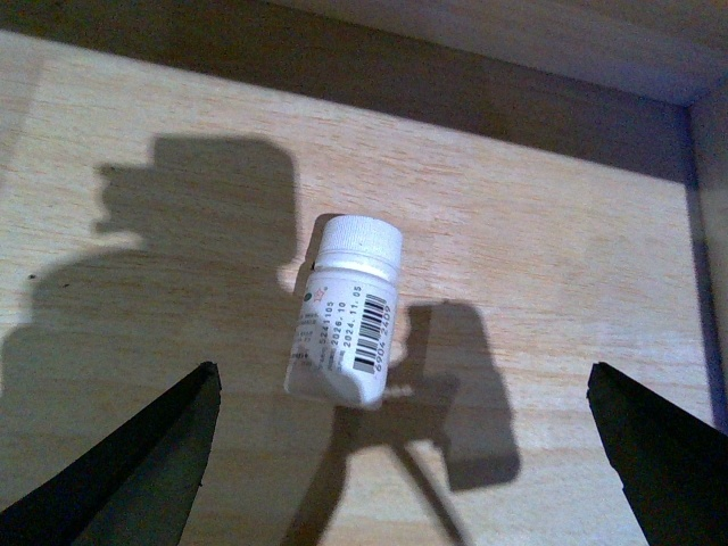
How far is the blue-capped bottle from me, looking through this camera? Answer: No blue-capped bottle visible.
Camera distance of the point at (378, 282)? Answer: 13 centimetres.
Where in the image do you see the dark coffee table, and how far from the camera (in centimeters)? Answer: Dark coffee table not found.
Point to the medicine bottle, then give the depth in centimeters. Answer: (347, 312), 13 centimetres
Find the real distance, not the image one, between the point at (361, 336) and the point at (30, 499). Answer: 8 centimetres.
